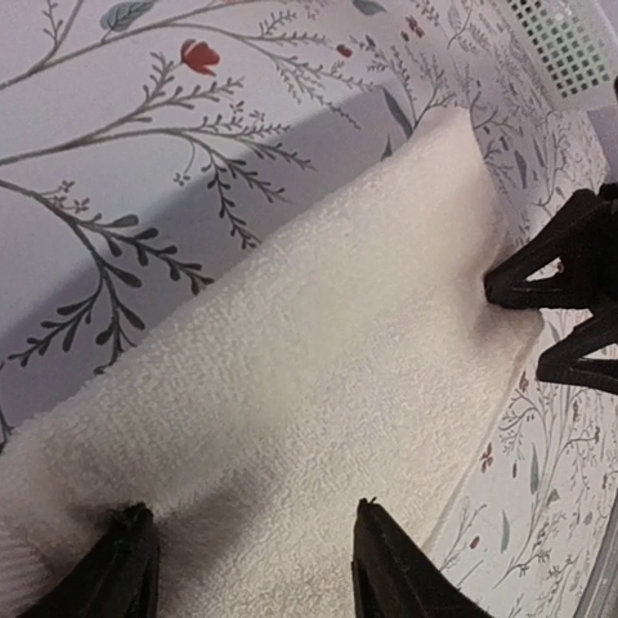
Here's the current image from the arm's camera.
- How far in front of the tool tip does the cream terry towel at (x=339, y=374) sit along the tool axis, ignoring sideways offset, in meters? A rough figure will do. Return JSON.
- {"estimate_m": 0.04}
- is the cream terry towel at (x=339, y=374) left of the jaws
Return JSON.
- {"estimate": false}
